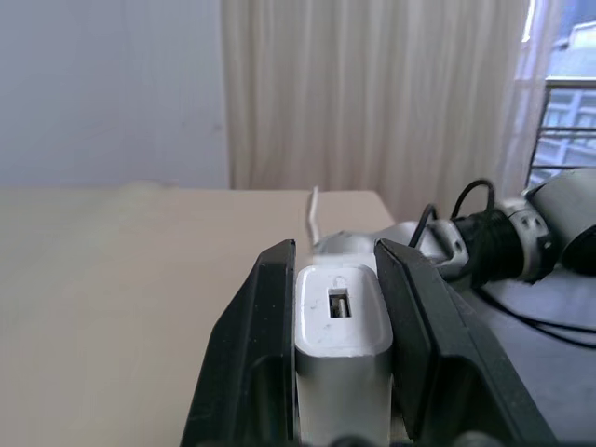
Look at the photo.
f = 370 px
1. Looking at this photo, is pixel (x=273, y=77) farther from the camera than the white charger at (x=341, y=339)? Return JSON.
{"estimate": true}
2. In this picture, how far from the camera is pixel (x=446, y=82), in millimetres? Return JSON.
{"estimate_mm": 1313}
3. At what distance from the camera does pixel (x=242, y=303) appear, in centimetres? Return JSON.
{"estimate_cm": 7.3}
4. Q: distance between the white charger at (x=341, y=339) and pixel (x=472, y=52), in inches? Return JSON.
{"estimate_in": 57.7}
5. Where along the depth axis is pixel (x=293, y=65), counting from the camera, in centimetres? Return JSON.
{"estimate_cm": 133.3}
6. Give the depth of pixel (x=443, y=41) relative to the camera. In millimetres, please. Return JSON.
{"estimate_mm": 1249}
